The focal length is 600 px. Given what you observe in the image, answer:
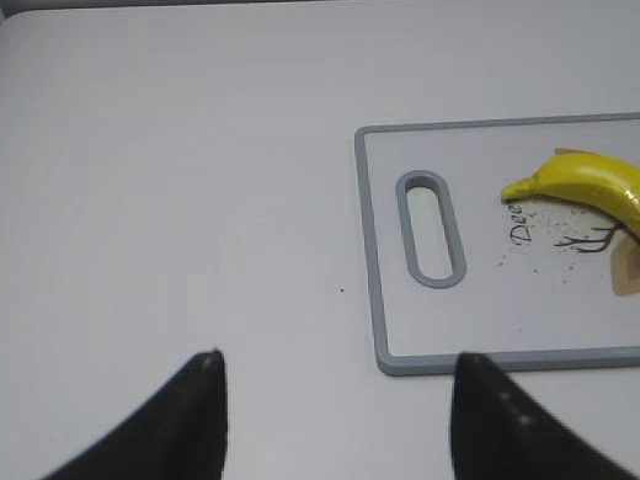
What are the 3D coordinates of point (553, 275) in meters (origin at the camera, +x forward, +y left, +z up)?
(0.405, -0.156, -0.023)

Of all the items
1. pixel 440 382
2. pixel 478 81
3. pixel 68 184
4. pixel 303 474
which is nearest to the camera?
pixel 303 474

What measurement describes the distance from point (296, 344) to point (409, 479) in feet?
0.35

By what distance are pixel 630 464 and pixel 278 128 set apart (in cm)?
35.9

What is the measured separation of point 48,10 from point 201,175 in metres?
0.35

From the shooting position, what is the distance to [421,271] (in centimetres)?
41.4

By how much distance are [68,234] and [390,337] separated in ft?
0.84

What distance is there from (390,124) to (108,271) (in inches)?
10.19

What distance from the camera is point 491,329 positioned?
1.250 feet

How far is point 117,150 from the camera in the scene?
520 mm

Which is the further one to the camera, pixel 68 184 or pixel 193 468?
pixel 68 184

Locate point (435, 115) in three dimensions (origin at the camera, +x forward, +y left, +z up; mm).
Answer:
(524, -100, 109)

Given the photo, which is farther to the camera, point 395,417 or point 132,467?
point 395,417

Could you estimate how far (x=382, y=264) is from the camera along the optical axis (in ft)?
1.38

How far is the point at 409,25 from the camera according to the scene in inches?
24.32

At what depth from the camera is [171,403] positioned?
0.10 m

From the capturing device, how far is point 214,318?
404 mm

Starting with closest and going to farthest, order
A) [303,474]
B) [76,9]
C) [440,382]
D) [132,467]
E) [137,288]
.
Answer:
[132,467] < [303,474] < [440,382] < [137,288] < [76,9]

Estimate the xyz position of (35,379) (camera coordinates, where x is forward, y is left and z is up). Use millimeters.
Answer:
(383, 178, -87)

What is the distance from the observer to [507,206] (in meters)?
0.45

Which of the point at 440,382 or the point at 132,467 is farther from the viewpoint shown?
the point at 440,382

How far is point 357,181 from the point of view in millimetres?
477

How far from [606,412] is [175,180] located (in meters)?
0.35
